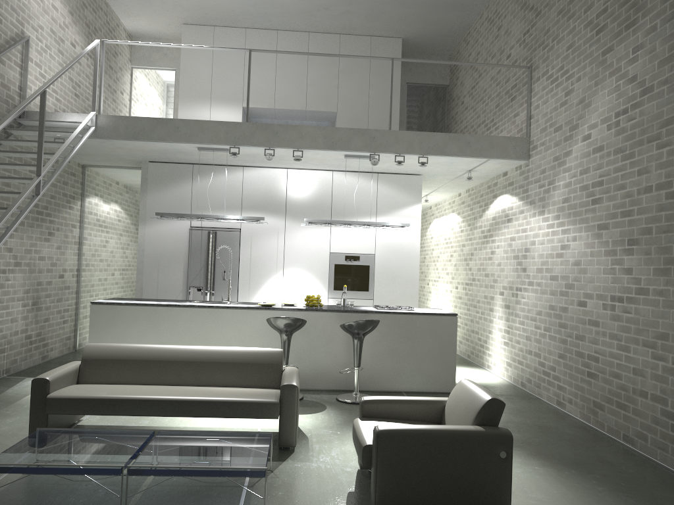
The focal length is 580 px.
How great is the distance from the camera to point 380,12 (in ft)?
33.6

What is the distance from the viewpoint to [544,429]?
18.5 ft

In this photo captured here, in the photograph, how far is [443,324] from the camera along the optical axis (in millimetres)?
7138

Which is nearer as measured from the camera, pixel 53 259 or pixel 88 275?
pixel 53 259

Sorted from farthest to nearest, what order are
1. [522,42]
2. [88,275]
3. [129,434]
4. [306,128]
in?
1. [88,275]
2. [522,42]
3. [306,128]
4. [129,434]

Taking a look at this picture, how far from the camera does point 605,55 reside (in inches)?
230

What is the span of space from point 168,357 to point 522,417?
363 cm

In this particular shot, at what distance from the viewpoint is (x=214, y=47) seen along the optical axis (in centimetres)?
745

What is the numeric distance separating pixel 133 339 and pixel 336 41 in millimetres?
7095

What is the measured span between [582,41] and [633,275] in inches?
108

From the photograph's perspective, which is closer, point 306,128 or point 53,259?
point 306,128

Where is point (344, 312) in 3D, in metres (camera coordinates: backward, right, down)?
(-7.06, 0.09, 0.72)

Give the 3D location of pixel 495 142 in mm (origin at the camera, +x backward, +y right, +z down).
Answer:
(-7648, 2074, -1445)

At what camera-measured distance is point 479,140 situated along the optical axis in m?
7.64

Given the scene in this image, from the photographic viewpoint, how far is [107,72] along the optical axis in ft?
34.1

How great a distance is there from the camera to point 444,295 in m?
11.8

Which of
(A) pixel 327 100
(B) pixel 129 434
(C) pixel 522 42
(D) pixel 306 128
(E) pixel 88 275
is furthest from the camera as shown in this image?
(A) pixel 327 100

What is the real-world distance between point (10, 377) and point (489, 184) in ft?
23.8

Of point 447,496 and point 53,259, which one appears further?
point 53,259

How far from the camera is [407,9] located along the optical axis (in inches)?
397

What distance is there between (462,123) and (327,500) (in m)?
8.68

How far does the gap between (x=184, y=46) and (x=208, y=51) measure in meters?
3.84

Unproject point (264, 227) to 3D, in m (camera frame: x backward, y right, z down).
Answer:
(-8.92, -1.11, -0.39)
